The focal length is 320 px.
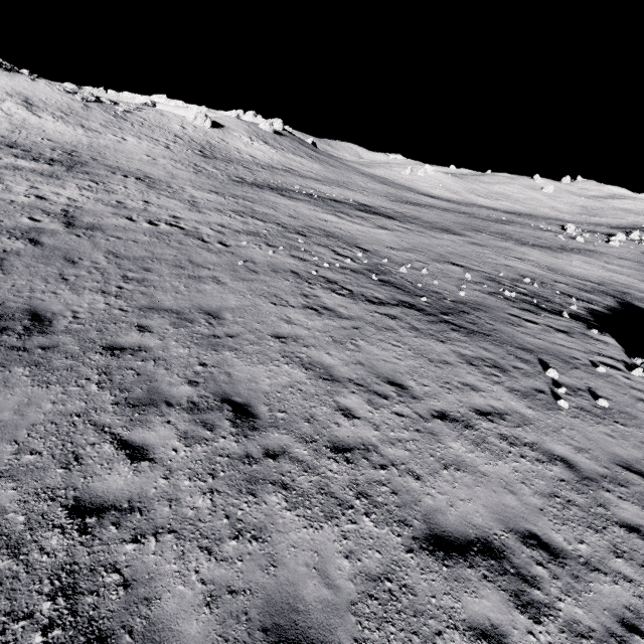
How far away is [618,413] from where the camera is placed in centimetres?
933

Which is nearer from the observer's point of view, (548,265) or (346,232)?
(346,232)

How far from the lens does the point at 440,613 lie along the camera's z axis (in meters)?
4.29

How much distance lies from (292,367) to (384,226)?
23023mm

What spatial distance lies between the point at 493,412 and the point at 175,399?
25.1 feet

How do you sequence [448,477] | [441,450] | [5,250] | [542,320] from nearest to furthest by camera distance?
[448,477] < [441,450] < [5,250] < [542,320]

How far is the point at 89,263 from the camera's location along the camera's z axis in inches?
447

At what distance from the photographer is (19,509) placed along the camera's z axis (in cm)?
438

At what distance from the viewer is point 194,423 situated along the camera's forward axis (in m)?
6.22

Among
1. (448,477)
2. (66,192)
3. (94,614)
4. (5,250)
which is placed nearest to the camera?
(94,614)

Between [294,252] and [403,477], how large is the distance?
13047mm

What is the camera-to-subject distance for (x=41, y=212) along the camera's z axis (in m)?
14.7

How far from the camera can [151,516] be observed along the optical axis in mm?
4621

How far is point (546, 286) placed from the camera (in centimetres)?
2125

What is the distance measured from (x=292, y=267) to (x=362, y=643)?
507 inches

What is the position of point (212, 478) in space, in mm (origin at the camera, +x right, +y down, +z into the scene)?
(-1800, 2580, 5309)

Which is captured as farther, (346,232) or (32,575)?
(346,232)

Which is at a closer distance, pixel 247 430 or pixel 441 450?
pixel 247 430

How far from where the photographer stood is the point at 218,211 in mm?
20922

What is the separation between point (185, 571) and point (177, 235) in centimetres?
1456

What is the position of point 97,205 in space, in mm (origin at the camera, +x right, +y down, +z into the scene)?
(-11917, -6158, 17062)

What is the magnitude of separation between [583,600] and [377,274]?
13400 millimetres

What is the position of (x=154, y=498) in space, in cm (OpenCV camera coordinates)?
(-252, 266, 485)
